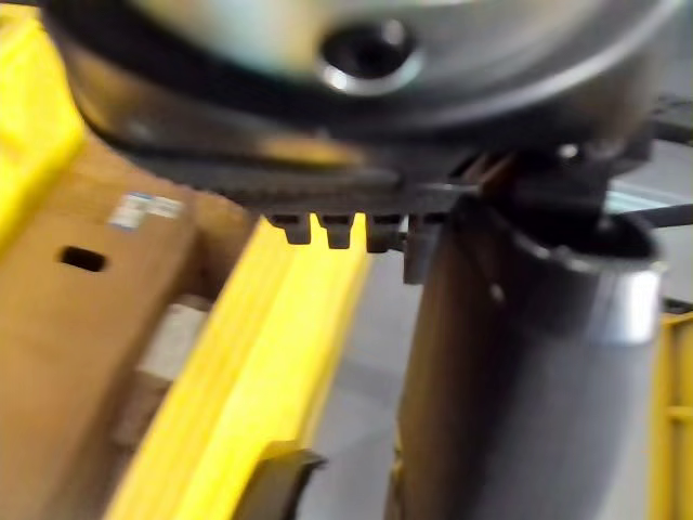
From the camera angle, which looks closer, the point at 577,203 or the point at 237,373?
the point at 577,203

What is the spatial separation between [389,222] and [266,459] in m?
0.35

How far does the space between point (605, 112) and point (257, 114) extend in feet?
0.15

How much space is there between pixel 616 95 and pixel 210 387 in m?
0.27

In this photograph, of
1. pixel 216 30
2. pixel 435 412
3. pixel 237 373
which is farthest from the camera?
pixel 237 373

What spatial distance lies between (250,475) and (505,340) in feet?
1.19

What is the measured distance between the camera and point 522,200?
0.05m

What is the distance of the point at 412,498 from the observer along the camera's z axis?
0.07 m

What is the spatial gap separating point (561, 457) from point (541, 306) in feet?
0.08

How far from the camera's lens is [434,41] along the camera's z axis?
0.130ft

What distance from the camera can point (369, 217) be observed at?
0.321 feet

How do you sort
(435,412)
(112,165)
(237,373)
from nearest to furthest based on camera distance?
(435,412) → (237,373) → (112,165)

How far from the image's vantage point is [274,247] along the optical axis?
27.8 cm

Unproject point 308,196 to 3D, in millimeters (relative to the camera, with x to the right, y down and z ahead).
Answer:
(-10, -16, 63)

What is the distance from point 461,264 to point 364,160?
23 millimetres

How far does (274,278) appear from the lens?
0.27m

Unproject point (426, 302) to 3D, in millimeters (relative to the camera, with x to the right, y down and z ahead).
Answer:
(13, 5, 66)

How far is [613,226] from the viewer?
51 mm

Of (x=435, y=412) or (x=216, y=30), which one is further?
(x=435, y=412)

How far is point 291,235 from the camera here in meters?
0.12

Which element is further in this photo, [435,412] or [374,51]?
[435,412]

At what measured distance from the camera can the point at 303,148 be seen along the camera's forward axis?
4.7 cm

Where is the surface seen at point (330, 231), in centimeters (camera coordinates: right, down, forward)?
(-1.1, -1.6, 11.4)
